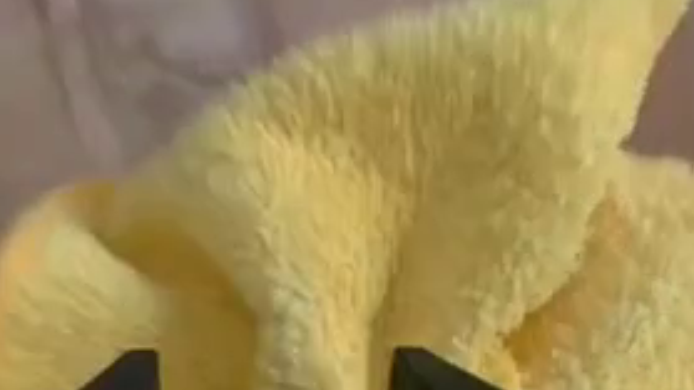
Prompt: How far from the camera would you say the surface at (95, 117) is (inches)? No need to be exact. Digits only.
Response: 9

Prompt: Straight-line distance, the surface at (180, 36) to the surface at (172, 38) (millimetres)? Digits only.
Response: 2

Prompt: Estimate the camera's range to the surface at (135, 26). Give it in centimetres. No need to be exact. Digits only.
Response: 24

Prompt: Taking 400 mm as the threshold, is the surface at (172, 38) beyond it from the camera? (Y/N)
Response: N.

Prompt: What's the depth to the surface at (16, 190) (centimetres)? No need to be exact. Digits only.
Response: 23

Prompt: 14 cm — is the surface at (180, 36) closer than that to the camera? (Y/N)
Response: N.

